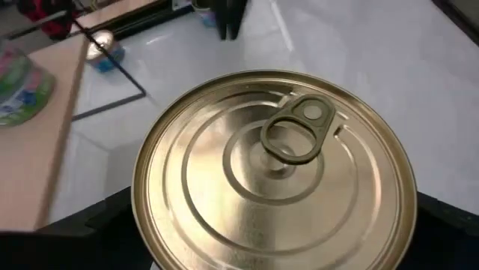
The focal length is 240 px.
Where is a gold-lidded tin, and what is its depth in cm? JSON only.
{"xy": [238, 210], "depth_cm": 7.0}
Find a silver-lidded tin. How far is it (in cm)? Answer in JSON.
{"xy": [97, 59], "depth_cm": 50.8}
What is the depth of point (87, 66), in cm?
56.6
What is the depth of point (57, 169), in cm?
24.6
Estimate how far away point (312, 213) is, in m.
0.069
